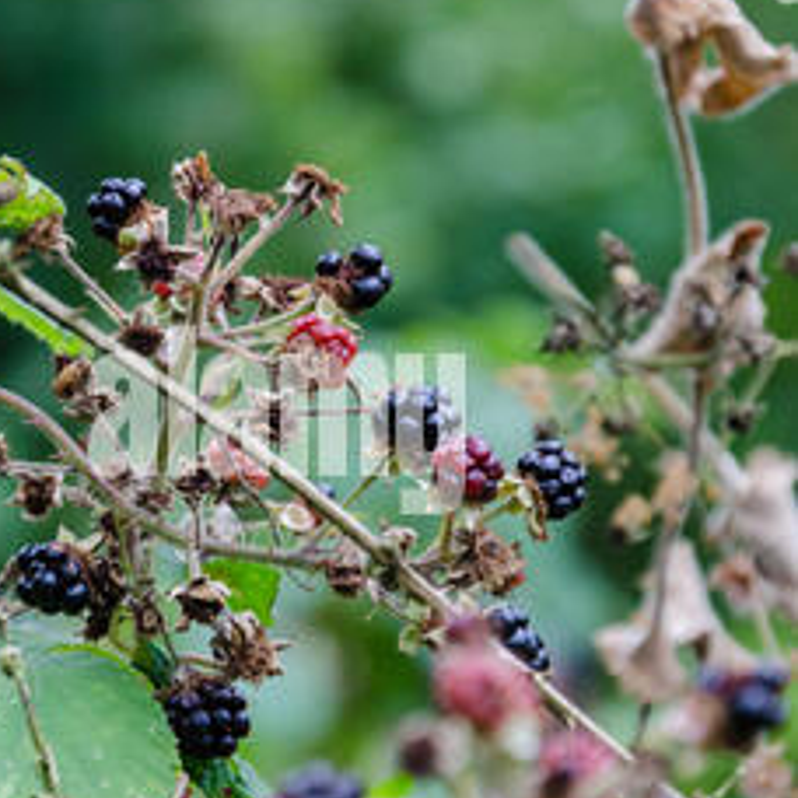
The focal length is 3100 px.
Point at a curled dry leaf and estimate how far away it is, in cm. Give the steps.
Pixel: (666, 631)
Edge pixels: (631, 694), (701, 572)
Size in the image = √((701 - 631)² + (694 - 572)²) = 141 px
Physical size ≈ 2.3 cm
Distance from the camera = focal length × physical size / size in the image = 3100 × 2.3 / 141 = 50.6 cm
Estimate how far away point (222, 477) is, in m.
0.57
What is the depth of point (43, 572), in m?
0.56
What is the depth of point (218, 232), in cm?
59.5
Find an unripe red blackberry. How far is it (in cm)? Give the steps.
Pixel: (481, 687)
Edge pixels: (435, 663), (533, 712)
Size in the image = √((533 - 435)² + (712 - 663)²) = 110 px
Physical size ≈ 1.5 cm
Distance from the camera = focal length × physical size / size in the image = 3100 × 1.5 / 110 = 42.3 cm
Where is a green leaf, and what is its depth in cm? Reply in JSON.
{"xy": [78, 740], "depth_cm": 56.2}
